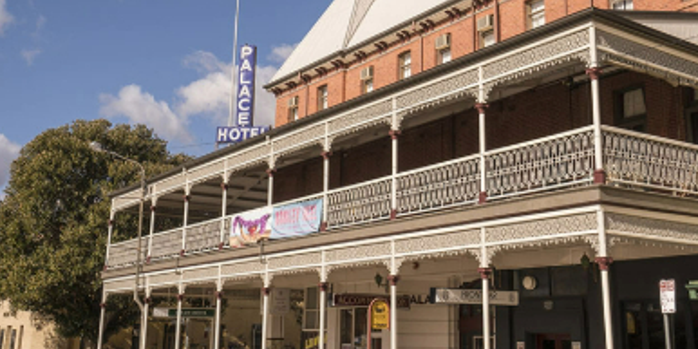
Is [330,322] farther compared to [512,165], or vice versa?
[330,322]

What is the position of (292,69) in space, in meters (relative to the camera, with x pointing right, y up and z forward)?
(-2.22, 4.15, 28.83)

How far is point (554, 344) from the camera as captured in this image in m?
15.9

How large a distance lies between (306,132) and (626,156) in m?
8.68

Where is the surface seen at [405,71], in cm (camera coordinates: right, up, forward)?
(185, 331, 2306)

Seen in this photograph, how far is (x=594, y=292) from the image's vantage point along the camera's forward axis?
14823mm

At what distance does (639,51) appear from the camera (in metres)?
12.0

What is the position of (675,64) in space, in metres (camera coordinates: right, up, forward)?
(5.78, 1.96, 12.35)

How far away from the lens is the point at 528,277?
1638 cm

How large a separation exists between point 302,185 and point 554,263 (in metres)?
11.9

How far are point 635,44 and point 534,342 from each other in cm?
752

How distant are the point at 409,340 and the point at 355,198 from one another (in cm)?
604

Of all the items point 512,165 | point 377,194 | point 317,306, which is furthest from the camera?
point 317,306

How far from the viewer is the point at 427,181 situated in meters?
14.4

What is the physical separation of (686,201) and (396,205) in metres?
5.69

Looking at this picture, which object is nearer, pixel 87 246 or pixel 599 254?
pixel 599 254

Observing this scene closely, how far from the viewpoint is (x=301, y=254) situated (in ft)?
57.2

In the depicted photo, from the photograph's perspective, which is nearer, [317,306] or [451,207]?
[451,207]

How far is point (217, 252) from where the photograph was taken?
20677 millimetres

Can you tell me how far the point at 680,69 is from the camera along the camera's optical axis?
12.4 m

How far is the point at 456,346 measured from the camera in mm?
19098

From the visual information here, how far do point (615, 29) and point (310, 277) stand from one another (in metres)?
12.3

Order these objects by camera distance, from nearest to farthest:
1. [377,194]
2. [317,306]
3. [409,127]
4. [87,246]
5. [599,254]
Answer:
[599,254], [377,194], [409,127], [317,306], [87,246]
